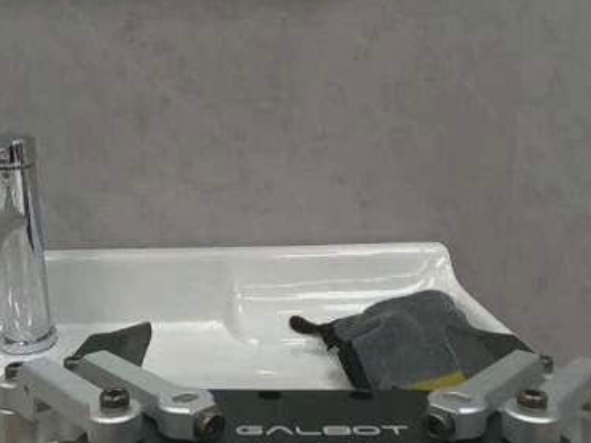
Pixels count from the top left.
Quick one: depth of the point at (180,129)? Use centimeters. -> 59.6 centimeters
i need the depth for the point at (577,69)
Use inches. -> 25.1 inches
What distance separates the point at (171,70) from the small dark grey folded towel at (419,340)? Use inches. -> 13.1 inches
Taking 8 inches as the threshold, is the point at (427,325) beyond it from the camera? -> yes
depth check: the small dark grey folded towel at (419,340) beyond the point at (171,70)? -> no
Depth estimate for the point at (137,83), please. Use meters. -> 0.581 meters
